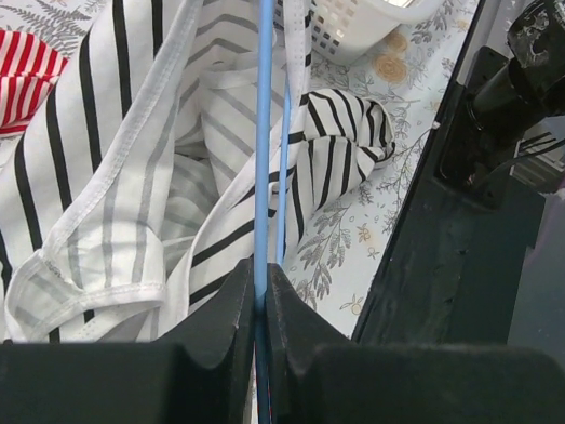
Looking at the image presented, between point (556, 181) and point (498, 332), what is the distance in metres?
0.19

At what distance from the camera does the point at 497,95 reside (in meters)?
0.40

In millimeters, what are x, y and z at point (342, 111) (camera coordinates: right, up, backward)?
(50, 83, -358)

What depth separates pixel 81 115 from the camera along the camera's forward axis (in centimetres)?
18.7

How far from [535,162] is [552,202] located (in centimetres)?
4.5

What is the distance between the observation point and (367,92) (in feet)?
1.38

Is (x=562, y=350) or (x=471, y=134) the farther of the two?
(x=471, y=134)

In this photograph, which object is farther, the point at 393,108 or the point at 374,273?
the point at 393,108

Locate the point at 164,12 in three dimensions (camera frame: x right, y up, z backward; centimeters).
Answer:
(-4.9, 8.4, -17.6)

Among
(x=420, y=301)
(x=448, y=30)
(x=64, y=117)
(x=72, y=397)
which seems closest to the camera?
(x=72, y=397)

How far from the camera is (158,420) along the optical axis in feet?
0.11

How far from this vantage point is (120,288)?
0.675 feet

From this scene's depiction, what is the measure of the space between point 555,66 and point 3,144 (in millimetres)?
420

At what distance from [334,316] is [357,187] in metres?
0.12

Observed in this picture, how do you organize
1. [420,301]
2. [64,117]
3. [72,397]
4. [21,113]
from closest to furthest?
[72,397] → [64,117] → [21,113] → [420,301]

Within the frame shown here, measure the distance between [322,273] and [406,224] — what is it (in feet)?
0.32

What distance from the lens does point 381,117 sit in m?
0.39

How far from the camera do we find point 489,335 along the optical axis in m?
0.35

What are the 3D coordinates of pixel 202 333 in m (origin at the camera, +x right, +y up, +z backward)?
(-0.016, -0.024, -0.082)

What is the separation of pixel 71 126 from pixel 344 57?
0.28m

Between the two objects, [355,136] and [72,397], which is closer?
[72,397]

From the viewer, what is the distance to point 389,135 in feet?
1.28

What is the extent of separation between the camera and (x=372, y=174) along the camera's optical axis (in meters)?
0.38
